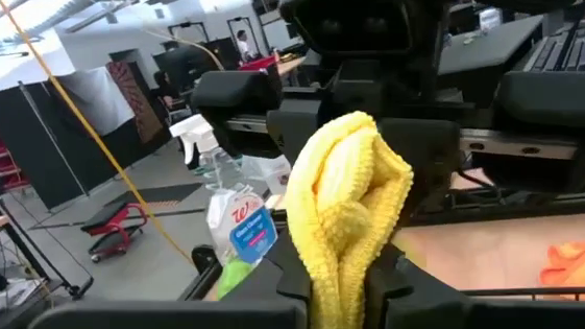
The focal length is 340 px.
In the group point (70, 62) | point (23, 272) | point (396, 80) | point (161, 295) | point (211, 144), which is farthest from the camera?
point (70, 62)

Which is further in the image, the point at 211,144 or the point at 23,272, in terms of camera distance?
the point at 23,272

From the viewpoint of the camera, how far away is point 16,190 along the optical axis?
3835mm

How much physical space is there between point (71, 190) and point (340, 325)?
4967mm

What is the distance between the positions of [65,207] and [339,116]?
4.869 m

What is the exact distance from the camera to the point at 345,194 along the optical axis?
7.7 cm

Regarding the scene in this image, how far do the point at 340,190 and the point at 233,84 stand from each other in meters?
0.120

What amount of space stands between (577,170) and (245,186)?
49.4cm

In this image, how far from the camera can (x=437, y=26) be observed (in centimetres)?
13.8

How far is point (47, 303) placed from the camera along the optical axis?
2398 mm

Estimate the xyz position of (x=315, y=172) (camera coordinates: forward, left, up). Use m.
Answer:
(0.084, -0.006, -0.002)

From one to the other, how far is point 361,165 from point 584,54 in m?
1.019

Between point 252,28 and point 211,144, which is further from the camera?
point 252,28

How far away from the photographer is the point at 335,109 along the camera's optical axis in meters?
0.162

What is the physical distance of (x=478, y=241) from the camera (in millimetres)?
476

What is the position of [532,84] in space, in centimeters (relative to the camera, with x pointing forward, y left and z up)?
(11.8, -8.5, 2.8)

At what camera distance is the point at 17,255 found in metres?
2.900

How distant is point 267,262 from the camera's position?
0.234 feet

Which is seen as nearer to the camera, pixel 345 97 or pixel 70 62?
pixel 345 97

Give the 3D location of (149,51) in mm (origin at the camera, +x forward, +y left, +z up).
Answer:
(5007, 2097, 1652)

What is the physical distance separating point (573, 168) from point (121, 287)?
111.33 inches

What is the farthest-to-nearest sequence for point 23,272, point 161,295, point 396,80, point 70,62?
point 70,62
point 23,272
point 161,295
point 396,80

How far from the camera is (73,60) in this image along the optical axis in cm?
459.9
